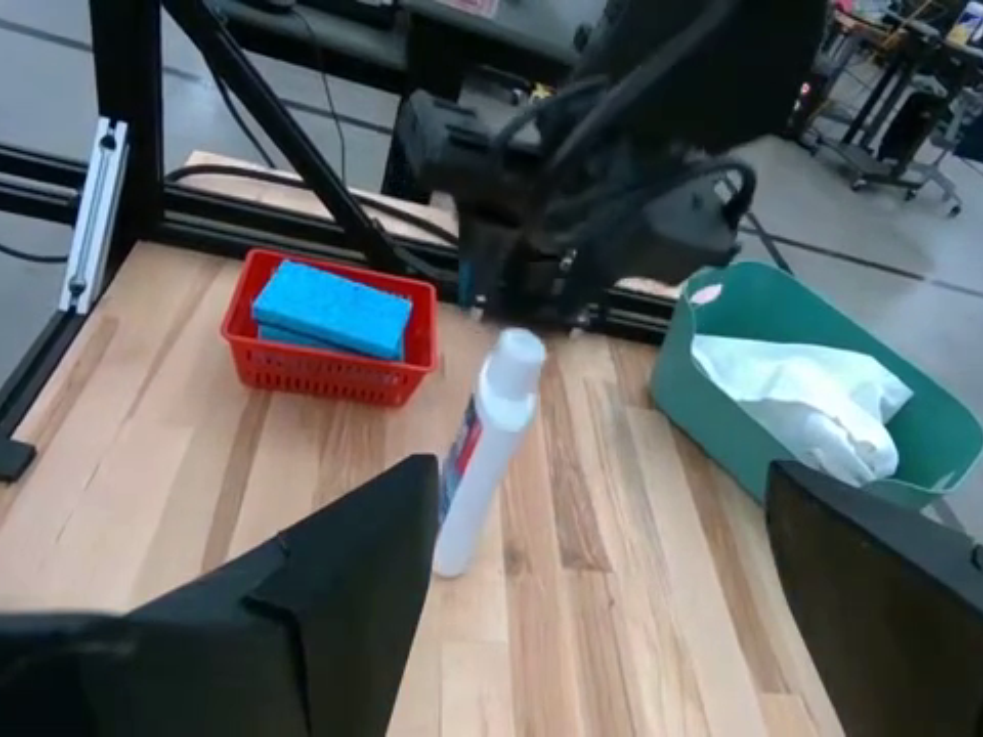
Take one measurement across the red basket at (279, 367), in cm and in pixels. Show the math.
Physical size ≈ 15.5 cm
Edge pixels: (229, 313), (434, 349)
Size in pixels = √((434 − 229)² + (349 − 313)²) = 208 px
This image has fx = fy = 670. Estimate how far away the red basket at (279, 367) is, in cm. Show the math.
Distance = focal length × physical size / size in pixels = 670 × 15.5 / 208 = 49.9 cm
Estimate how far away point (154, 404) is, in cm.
46.8
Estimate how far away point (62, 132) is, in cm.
209.8
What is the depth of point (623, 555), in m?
0.508
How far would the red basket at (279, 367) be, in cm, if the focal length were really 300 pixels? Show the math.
Distance = focal length × physical size / size in pixels = 300 × 15.5 / 208 = 22.4 cm
